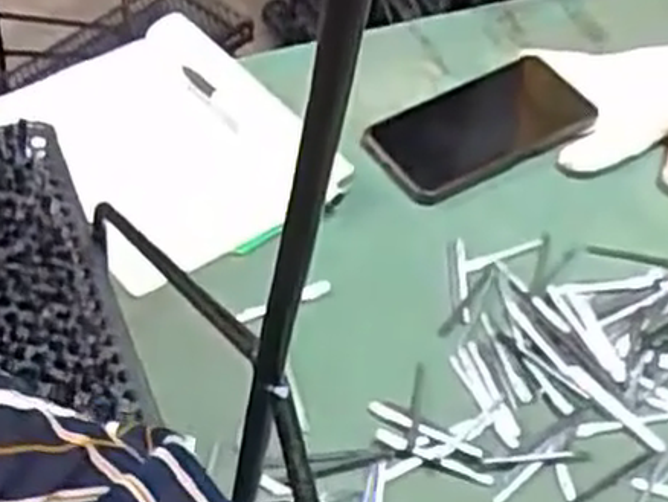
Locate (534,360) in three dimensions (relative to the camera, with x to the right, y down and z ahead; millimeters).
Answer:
(120, 66, 632)

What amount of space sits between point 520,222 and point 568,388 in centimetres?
13.4

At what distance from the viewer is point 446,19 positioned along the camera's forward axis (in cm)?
86.1

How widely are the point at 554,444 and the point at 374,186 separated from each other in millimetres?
221

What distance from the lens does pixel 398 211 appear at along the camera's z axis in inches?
27.67

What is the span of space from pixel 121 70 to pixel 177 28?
51 millimetres

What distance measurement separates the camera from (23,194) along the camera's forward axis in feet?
1.908

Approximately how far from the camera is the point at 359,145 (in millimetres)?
747

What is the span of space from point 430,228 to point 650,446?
19.4 centimetres

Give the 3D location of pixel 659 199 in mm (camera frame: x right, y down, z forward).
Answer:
(224, -34, 743)

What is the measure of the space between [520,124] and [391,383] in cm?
24.5

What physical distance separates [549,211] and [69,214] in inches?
12.66

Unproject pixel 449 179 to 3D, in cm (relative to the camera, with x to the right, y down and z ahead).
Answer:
(7.7, -4.7, 71.6)

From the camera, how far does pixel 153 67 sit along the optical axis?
2.504 feet

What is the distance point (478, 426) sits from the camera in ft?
1.945

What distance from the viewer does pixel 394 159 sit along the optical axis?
73.3 cm

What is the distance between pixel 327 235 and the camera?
0.681m

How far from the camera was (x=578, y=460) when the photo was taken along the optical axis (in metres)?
0.589
